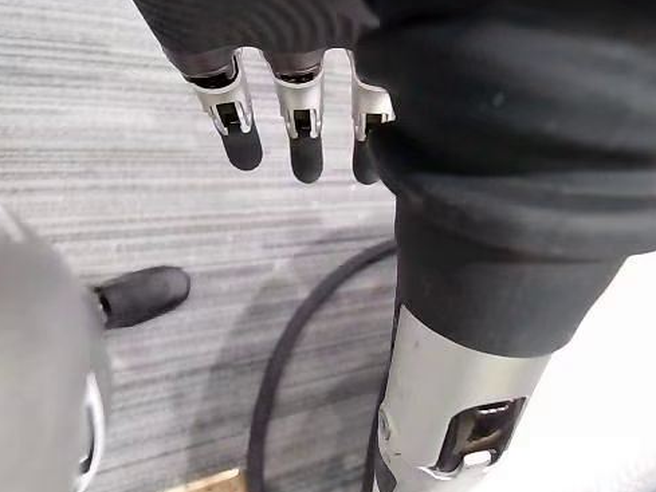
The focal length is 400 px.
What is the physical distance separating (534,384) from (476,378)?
1.3 cm

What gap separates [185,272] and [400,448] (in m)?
0.549

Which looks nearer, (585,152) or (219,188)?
(585,152)

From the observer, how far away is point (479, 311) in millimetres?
62

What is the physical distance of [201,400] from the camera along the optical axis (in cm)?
55.2

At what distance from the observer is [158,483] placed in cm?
50.9

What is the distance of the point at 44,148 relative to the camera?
566 millimetres

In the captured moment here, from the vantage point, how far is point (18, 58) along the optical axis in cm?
58.2

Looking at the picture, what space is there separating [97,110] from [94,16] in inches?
5.67

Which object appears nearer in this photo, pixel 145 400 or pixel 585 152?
pixel 585 152

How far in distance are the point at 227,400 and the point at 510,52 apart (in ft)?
1.929

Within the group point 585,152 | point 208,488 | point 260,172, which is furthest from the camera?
point 260,172

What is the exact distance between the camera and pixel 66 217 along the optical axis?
1.818ft

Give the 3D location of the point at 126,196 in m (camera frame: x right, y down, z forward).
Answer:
(-0.276, -0.067, 0.586)

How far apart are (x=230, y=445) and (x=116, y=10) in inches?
25.52

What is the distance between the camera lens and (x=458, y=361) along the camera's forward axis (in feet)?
0.221

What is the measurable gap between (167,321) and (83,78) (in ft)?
1.166

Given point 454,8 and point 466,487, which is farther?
point 466,487

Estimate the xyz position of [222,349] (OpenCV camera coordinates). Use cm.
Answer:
(-14.9, 14.8, 57.8)

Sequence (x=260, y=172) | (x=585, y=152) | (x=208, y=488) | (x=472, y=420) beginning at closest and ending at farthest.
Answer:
(x=585, y=152) → (x=472, y=420) → (x=208, y=488) → (x=260, y=172)

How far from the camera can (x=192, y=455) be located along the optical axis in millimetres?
529

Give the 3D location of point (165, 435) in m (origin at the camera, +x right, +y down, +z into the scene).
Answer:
(-0.211, 0.247, 0.527)

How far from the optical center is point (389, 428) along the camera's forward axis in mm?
85
